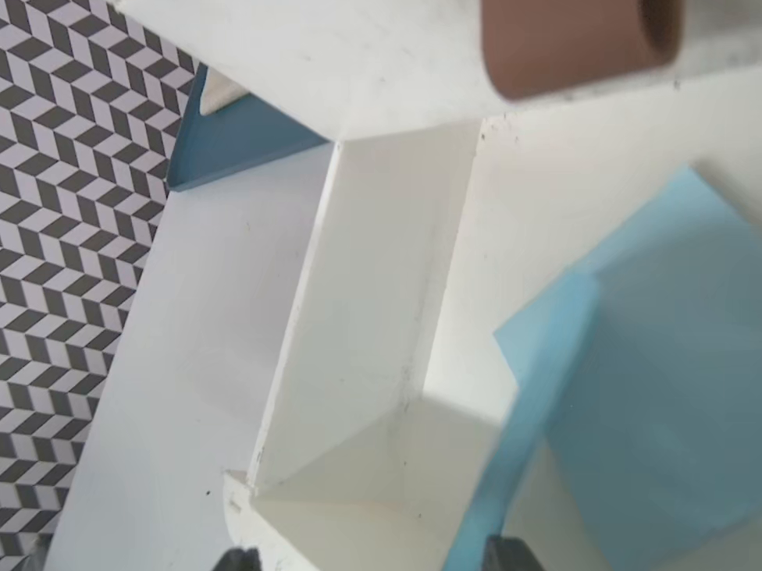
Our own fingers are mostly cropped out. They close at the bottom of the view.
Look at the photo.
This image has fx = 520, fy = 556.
* **pre-approach end effector alignment for the light blue note near x=734, y=393 (metres):** right by 0.096; up by 0.003
* **forward distance from the jaw tips along the gripper's axis to the light blue note near x=734, y=393 (metres):** 0.041
